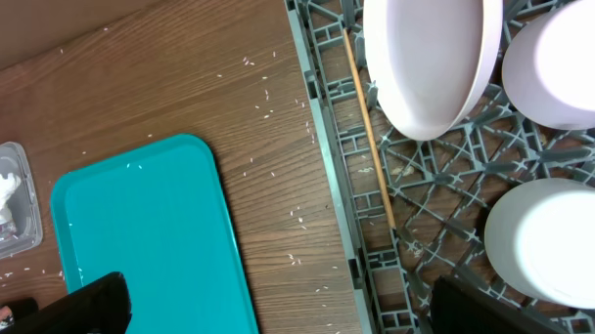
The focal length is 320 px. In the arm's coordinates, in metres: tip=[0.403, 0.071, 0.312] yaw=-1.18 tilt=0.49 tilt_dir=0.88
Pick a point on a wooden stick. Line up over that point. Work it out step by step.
Wooden stick: at (347, 45)
Going straight down, the gripper lands at: (336, 212)
Offset right in the picture ≈ 0.007 m
Offset up in the picture ≈ 0.192 m
Picture right, in the arm's axes = (cos(yaw), sin(yaw)) = (cos(-1.18), sin(-1.18)) = (0.381, -0.925)
Picture up, in the arm's axes = (-sin(yaw), cos(yaw)) = (0.925, 0.381)
Move = offset right * picture right + offset up * picture up = 0.007 * (0.381, -0.925) + 0.192 * (0.925, 0.381) = (0.180, 0.067) m
Target = tip + move = (0.403, 0.071) + (0.180, 0.067) = (0.583, 0.138) m
Distance to move = sqrt(0.180^2 + 0.067^2) = 0.192 m
Lined up already (within 0.02 m)? 0.192 >= 0.02, so no
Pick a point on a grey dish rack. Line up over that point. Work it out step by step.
Grey dish rack: at (450, 174)
Going straight down, the gripper lands at: (336, 212)
Offset right in the picture ≈ 0.121 m
Offset up in the picture ≈ 0.038 m
Picture right, in the arm's axes = (cos(yaw), sin(yaw)) = (cos(-1.18), sin(-1.18)) = (0.381, -0.925)
Picture up, in the arm's axes = (-sin(yaw), cos(yaw)) = (0.925, 0.381)
Move = offset right * picture right + offset up * picture up = 0.121 * (0.381, -0.925) + 0.038 * (0.925, 0.381) = (0.081, -0.097) m
Target = tip + move = (0.403, 0.071) + (0.081, -0.097) = (0.484, -0.026) m
Distance to move = sqrt(0.081^2 + (-0.097)^2) = 0.126 m
Lined up already (within 0.02 m)? 0.126 >= 0.02, so no
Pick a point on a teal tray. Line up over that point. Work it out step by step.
Teal tray: at (141, 215)
Going straight down, the gripper lands at: (336, 212)
Offset right in the picture ≈ -0.300 m
Offset up in the picture ≈ -0.028 m
Picture right, in the arm's axes = (cos(yaw), sin(yaw)) = (cos(-1.18), sin(-1.18)) = (0.381, -0.925)
Picture up, in the arm's axes = (-sin(yaw), cos(yaw)) = (0.925, 0.381)
Move = offset right * picture right + offset up * picture up = -0.300 * (0.381, -0.925) + (-0.028) * (0.925, 0.381) = (-0.140, 0.267) m
Target = tip + move = (0.403, 0.071) + (-0.140, 0.267) = (0.263, 0.338) m
Distance to move = sqrt((-0.140)^2 + 0.267^2) = 0.301 m
Lined up already (within 0.02 m)? 0.301 >= 0.02, so no
